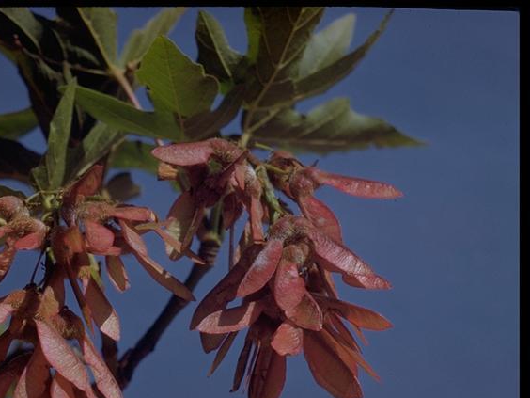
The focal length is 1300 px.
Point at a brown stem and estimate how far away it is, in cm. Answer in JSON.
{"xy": [165, 315], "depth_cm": 48.0}
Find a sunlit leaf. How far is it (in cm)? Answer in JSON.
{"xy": [148, 35], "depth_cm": 54.5}
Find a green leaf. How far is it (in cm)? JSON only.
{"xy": [331, 130], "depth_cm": 56.0}
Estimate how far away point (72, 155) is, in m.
0.476
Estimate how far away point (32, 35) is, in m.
0.512
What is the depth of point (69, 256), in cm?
40.3
